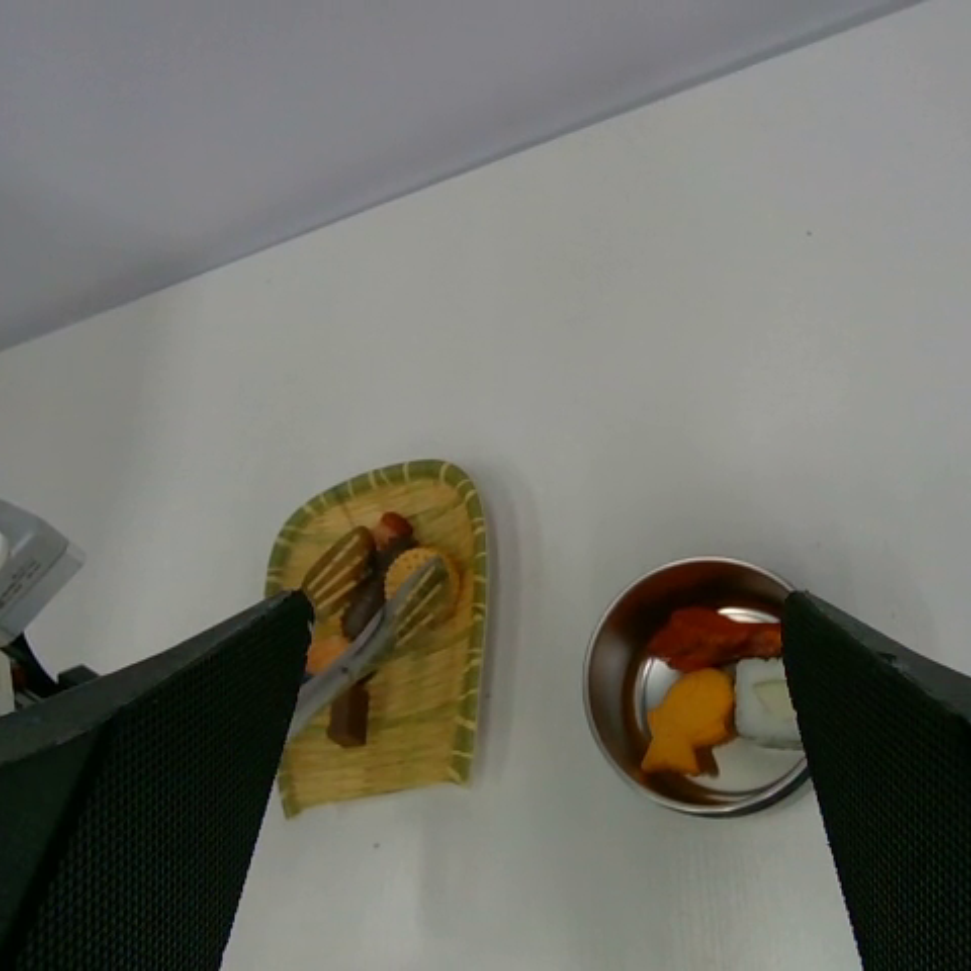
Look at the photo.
gripper-closest of the woven tray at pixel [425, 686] and the food at pixel [690, 719]: the food
